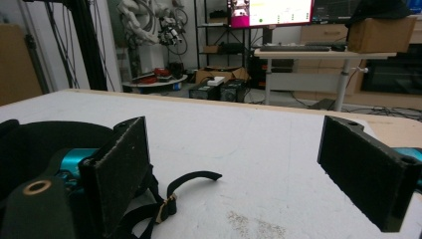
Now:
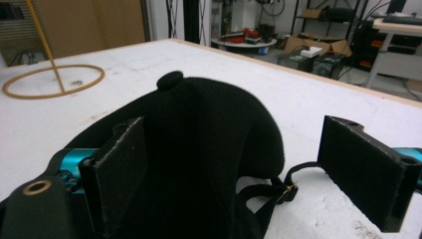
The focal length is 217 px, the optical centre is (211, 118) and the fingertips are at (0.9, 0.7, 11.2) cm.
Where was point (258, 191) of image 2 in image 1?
[142, 214]
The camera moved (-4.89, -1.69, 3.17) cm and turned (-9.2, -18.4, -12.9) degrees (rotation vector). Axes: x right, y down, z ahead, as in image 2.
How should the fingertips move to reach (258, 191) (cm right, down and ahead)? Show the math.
In image 1: (142, 214)
Lens distortion: small
With the camera's turn undone = (142, 214) rotated by (9.2, 18.4, 12.9) degrees = (201, 162)
Parallax in x = 201 − 258 = -57 px
Pixels from centre = 201 − 211 = -10 px
Depth = (focal length × move right − pixels from centre × move ahead) ÷ parallax = (217 × (-4.89) − (-10) × 3.17) ÷ (-57) = (-1061.13 − (-31.7)) ÷ (-57) = -1029.43 ÷ (-57) = 18.1 cm
Right of the camera = (x − centre x) × depth ÷ focal length = (258 − 211) × 18.1 ÷ 217 = 3.9 cm
Down from the camera = (y − centre y) × depth ÷ focal length = (191 − 118) × 18.1 ÷ 217 = 6.1 cm
Offset = (right, down, depth) − fingertips = (3.9, 6.1, 18.1) − (0.9, 0.7, 11.2) = (3.0, 5.4, 6.9) cm
Between the fingers? no
